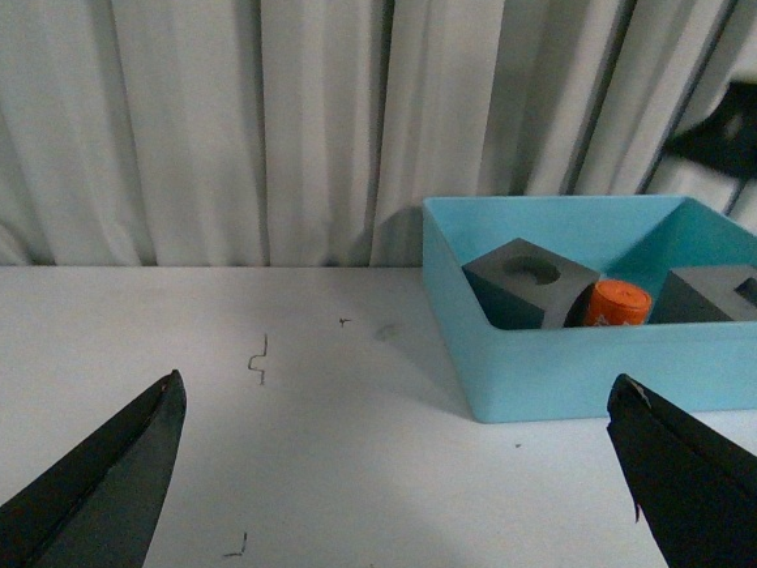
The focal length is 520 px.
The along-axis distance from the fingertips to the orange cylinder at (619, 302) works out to eleven inches.
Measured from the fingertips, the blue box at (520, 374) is thirteen inches away.
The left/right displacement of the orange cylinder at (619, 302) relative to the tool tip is nine inches right.
